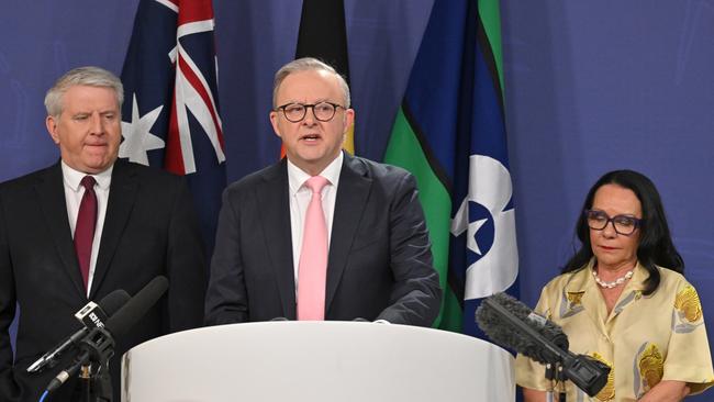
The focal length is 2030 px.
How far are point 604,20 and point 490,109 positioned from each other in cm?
82

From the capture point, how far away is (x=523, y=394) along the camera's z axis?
7.23 metres

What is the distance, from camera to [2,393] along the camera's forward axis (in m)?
6.22

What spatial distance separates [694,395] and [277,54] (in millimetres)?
2216

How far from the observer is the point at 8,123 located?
8.18 metres

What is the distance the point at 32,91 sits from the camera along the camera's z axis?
8.21m

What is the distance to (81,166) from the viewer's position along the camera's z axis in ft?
22.1

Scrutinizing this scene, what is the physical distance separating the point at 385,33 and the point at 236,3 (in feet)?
2.10

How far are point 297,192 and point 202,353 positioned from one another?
7.39ft

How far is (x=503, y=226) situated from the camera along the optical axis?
301 inches

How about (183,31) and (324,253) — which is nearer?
(324,253)

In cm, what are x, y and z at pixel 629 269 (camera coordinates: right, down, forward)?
(91, 23, 679)

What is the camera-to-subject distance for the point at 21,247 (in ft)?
21.4

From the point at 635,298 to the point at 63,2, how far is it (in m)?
2.97

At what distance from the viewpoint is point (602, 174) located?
821 centimetres

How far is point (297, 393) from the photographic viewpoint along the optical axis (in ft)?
12.3

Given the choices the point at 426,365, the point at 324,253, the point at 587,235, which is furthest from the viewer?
the point at 587,235

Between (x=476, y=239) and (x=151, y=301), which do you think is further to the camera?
(x=476, y=239)

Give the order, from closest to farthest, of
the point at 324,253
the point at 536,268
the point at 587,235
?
1. the point at 324,253
2. the point at 587,235
3. the point at 536,268

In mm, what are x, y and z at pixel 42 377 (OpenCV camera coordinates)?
(-980, 549, 6322)

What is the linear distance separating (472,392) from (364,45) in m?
4.59

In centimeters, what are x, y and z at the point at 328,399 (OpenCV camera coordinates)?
(-5, 37, 376)
